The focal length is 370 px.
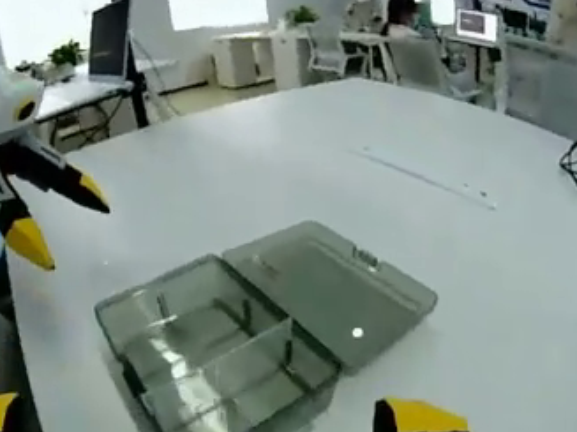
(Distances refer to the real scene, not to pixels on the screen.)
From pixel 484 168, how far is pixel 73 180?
635mm

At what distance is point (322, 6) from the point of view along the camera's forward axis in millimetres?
5821

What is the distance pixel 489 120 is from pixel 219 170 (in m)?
0.734

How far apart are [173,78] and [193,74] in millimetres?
297

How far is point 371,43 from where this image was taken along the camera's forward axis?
325.0 cm

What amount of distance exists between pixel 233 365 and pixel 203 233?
0.230m

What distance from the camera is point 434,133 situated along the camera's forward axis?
758mm

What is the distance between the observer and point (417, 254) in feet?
1.294

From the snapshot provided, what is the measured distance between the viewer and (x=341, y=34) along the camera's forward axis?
3292 millimetres

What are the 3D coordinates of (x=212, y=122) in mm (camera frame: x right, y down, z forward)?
(-172, -222, 849)

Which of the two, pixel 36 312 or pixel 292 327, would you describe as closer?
pixel 292 327

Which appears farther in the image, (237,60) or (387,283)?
(237,60)

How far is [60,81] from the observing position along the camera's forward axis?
2.363 metres

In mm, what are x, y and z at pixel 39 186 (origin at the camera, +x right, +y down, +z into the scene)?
(-256, -35, 326)

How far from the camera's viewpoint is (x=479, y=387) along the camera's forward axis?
246 mm

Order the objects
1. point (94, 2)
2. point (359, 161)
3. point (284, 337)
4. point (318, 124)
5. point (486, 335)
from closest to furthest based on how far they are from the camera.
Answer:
1. point (284, 337)
2. point (486, 335)
3. point (359, 161)
4. point (318, 124)
5. point (94, 2)

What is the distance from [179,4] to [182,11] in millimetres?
120

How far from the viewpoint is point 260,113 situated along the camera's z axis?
894 millimetres

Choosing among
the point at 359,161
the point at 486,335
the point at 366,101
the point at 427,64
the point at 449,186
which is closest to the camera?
the point at 486,335

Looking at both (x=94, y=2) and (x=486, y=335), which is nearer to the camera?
(x=486, y=335)

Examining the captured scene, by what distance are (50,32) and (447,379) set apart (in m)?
5.165

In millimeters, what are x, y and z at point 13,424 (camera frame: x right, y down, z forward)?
(-75, 60, 72)

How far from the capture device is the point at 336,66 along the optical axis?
3480mm
